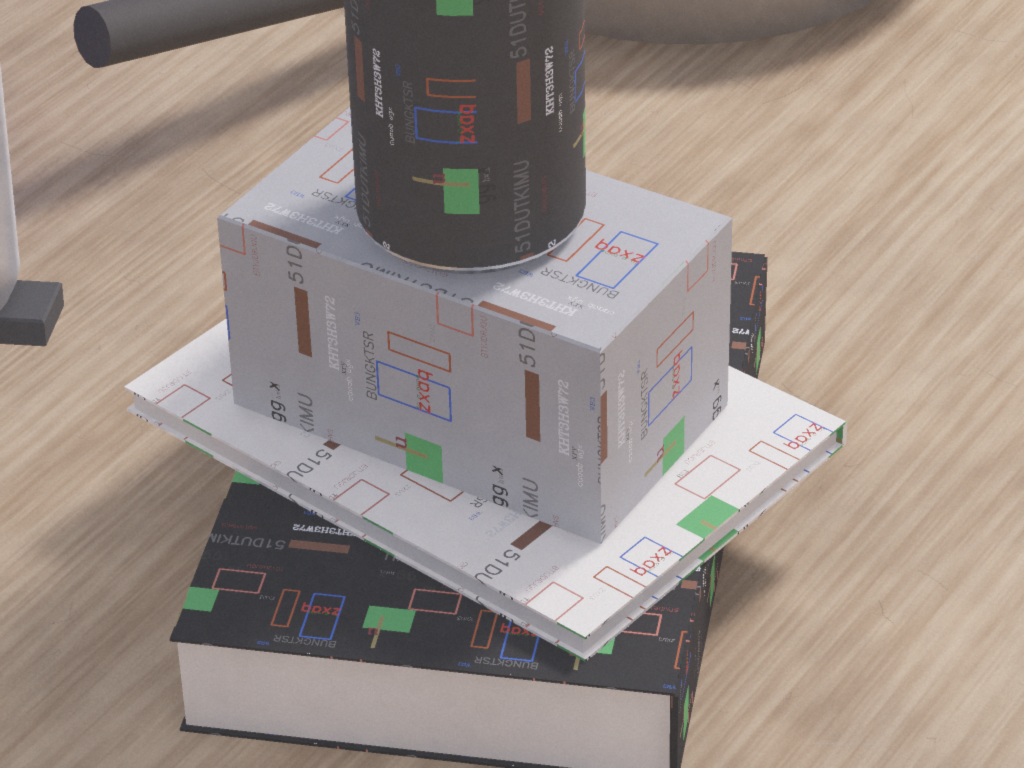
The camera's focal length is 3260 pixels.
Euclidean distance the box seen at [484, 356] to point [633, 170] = 0.263 metres.
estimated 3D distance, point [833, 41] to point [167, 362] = 0.343 metres.
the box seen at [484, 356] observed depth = 0.914 metres.
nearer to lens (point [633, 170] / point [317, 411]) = Point [317, 411].
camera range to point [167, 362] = 1.004 metres.
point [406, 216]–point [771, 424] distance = 0.139 metres.
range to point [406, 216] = 0.907 metres.
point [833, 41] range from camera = 1.230 metres.
